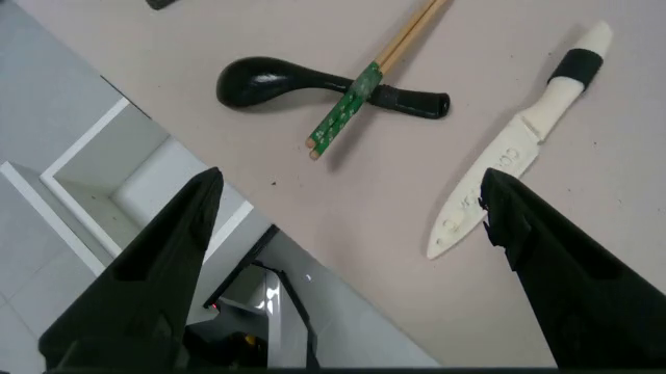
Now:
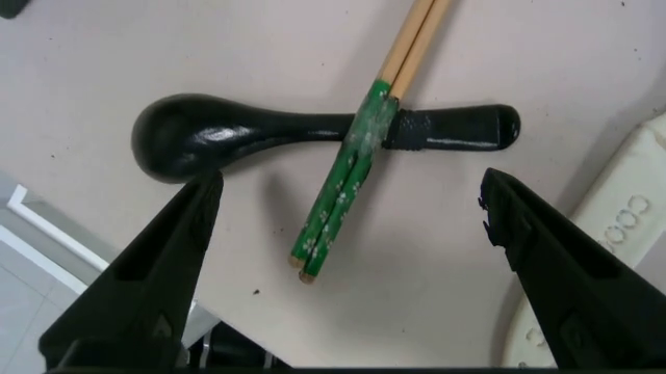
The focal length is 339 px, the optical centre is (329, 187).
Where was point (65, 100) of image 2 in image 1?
[173, 57]
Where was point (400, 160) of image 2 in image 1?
[378, 117]
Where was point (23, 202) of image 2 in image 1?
[47, 178]
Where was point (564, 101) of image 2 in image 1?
[477, 99]
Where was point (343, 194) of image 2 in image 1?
[344, 114]
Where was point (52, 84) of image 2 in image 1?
[167, 48]
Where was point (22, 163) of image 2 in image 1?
[134, 89]
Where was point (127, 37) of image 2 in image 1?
[223, 30]
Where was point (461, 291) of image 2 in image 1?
[406, 196]
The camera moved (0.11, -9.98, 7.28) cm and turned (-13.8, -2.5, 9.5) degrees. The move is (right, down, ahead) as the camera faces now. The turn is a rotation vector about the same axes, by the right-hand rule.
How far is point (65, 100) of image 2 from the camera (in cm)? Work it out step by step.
Same point in image 1: (173, 57)
Lens distortion: small
Corrected for the turn = (173, 57) rotated by (13.8, 2.5, -9.5) degrees = (145, -13)
Shift in y = -13 - 100 = -113 px
Pixels from centre = -13 - 187 = -200 px
Depth = (focal length × move down - pixels from centre × move ahead) / shift = (339 × (-9.98) - (-200) × 7.28) / (-113) = (-3383.22 - (-1456)) / (-113) = -1927.22 / (-113) = 17.1 cm
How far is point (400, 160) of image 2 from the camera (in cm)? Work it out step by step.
Same point in image 1: (378, 117)
Lens distortion: small
Corrected for the turn = (378, 117) rotated by (13.8, 2.5, -9.5) degrees = (378, 16)
Shift in y = 16 - 160 = -144 px
Pixels from centre = 16 - 187 = -171 px
Depth = (focal length × move down - pixels from centre × move ahead) / shift = (339 × (-9.98) - (-171) × 7.28) / (-144) = (-3383.22 - (-1244.88)) / (-144) = -2138.34 / (-144) = 14.8 cm
